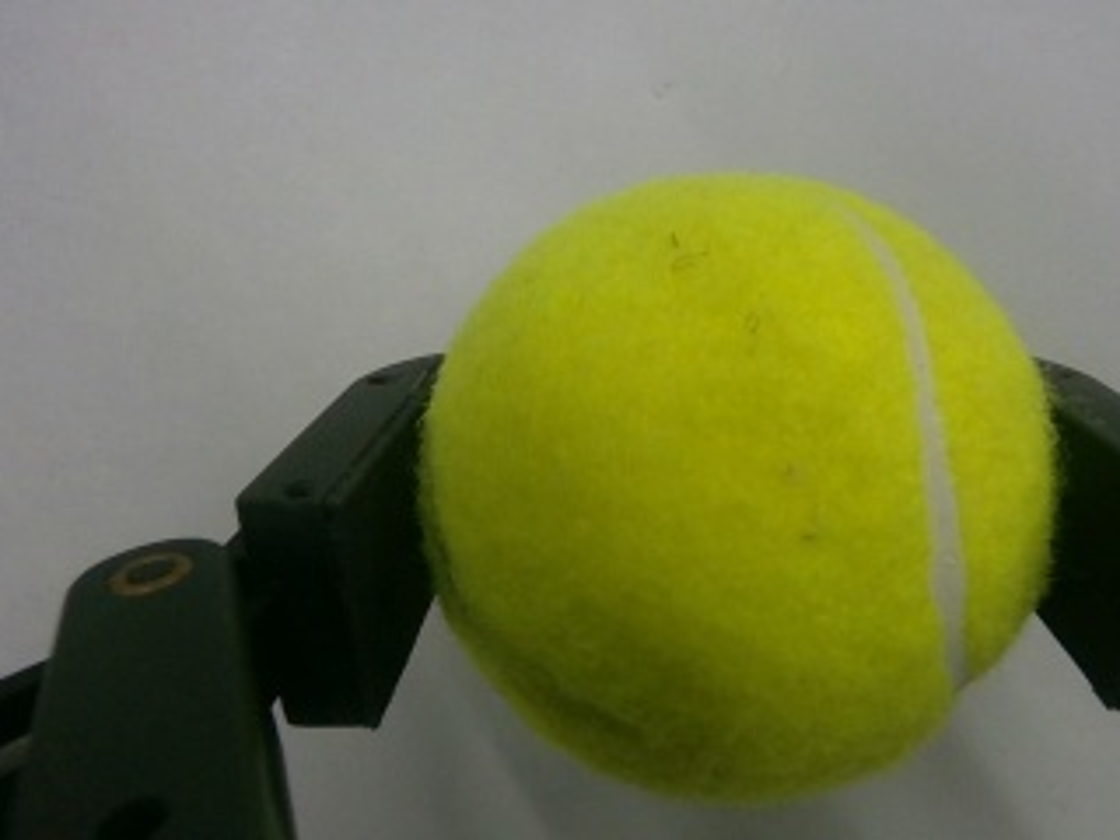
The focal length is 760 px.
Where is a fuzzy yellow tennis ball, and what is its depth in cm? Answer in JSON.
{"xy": [736, 474], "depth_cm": 6.2}
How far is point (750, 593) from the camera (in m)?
0.060
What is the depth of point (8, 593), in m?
0.120
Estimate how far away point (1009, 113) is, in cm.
15.0
